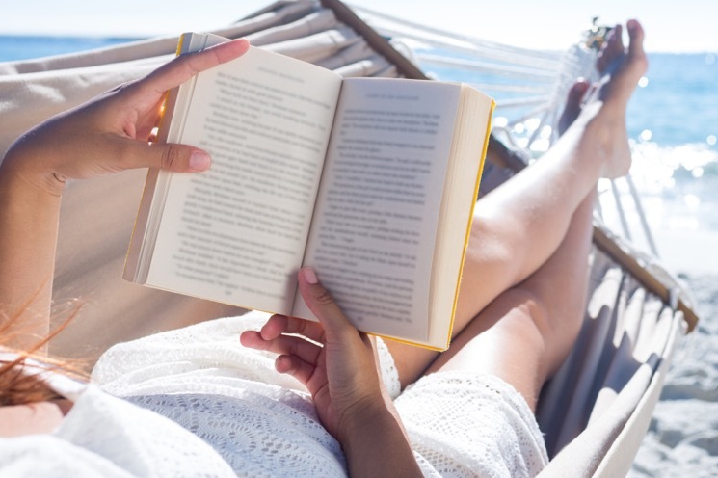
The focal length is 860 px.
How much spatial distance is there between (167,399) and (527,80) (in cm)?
228

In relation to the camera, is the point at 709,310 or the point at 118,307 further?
the point at 709,310

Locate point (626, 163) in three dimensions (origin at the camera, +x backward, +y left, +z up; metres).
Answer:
(-1.90, -0.61, 0.17)

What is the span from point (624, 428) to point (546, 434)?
295 millimetres

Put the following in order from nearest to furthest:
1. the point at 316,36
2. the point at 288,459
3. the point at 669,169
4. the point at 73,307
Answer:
the point at 288,459
the point at 73,307
the point at 316,36
the point at 669,169

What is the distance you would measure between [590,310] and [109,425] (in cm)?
124

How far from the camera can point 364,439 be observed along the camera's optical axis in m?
0.90

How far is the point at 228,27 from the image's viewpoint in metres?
1.98

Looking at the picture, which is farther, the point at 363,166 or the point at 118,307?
the point at 118,307

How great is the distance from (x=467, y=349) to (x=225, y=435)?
0.48m

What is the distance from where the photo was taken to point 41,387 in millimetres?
781

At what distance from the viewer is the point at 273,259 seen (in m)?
0.93

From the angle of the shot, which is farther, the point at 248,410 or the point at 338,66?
the point at 338,66

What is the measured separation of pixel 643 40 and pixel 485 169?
507mm

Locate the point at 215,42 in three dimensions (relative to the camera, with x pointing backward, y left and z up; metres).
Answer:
(-0.92, 0.15, 0.20)

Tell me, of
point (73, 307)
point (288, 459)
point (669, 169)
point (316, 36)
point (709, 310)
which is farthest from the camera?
point (669, 169)

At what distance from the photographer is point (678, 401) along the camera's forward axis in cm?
224

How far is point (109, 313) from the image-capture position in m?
1.43

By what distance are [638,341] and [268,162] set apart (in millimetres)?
926

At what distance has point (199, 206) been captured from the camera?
91 cm

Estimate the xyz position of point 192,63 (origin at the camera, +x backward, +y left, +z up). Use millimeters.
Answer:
(-895, 168, 179)

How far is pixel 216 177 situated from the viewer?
0.91 metres

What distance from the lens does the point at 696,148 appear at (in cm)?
901
